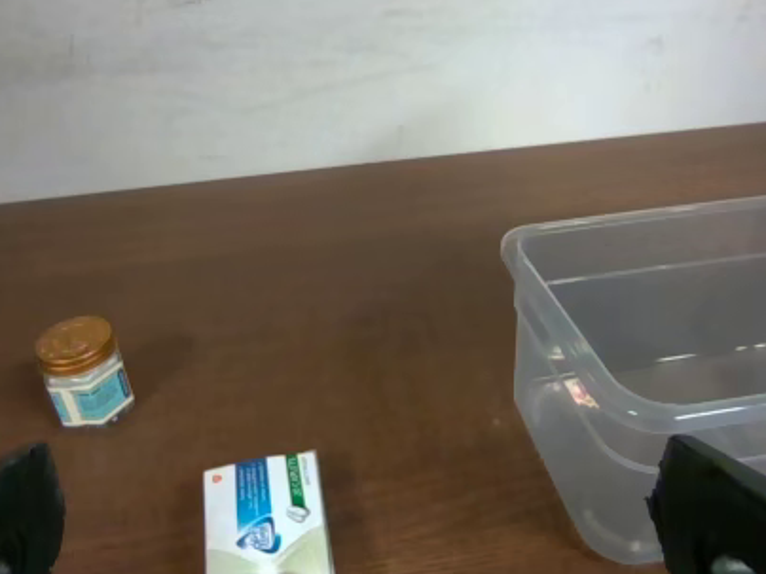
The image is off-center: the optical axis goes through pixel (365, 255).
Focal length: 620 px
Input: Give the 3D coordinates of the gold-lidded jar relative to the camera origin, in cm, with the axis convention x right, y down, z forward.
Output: -14.3, 5.6, 31.0
